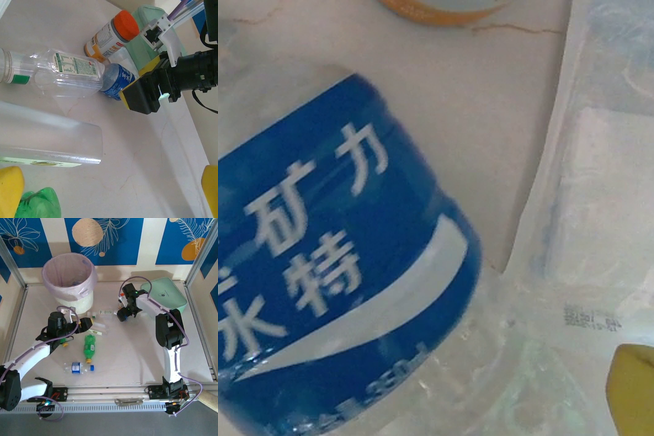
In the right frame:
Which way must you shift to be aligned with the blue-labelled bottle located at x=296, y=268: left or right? left
